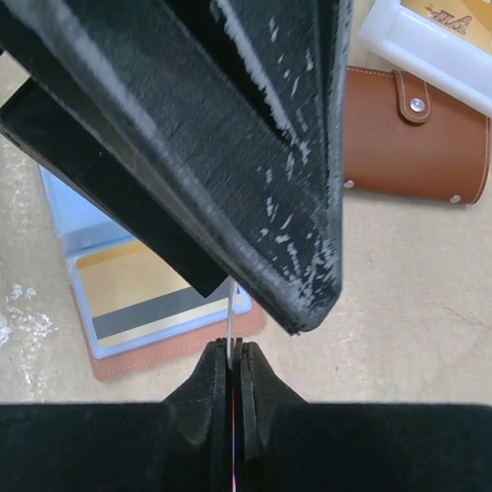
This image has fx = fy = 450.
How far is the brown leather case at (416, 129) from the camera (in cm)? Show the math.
Actual size: about 7.4 cm
Endpoints: (409, 195), (422, 81)
Size in the image = sqrt((422 - 409)^2 + (195 - 81)^2) = 115 px
Depth = focal length * actual size / size in the image = 450 * 7.4 / 115 = 29.0 cm
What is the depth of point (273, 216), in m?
0.081
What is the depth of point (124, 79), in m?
0.060
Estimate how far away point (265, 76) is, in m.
0.074
